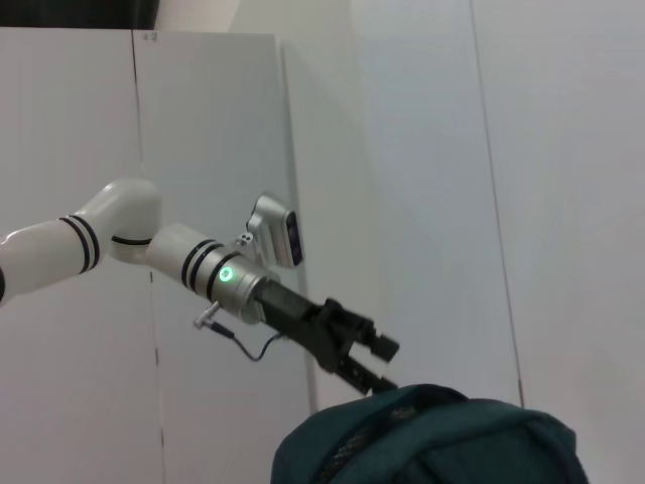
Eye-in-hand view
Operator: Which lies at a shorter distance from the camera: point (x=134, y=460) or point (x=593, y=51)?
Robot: point (x=593, y=51)
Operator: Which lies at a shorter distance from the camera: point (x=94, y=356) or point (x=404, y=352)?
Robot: point (x=404, y=352)
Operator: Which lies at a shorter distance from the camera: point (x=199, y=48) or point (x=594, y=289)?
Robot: point (x=594, y=289)
